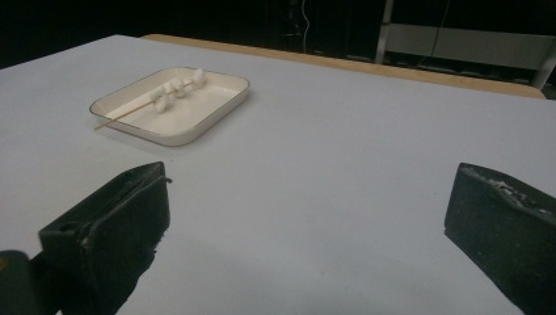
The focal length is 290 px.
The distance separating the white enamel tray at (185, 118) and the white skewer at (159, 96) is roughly 7.4 cm.
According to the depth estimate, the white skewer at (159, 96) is 37.2 cm from the camera.
